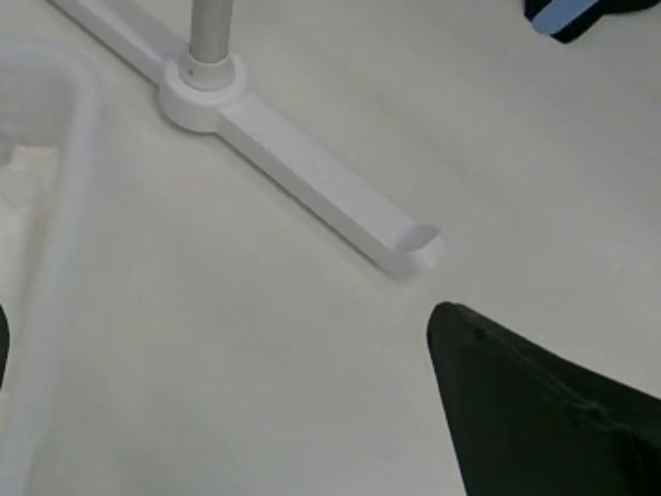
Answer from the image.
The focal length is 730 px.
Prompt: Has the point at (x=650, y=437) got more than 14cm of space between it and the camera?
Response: nope

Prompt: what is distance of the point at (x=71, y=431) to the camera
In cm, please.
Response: 36.4cm

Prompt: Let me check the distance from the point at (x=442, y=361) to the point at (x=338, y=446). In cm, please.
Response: 24.9cm

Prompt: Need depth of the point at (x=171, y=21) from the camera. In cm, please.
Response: 50.6cm

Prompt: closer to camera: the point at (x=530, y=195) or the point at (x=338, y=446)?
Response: the point at (x=338, y=446)

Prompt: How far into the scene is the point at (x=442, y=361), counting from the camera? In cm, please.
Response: 14.9cm

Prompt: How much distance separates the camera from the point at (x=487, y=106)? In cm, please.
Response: 51.0cm

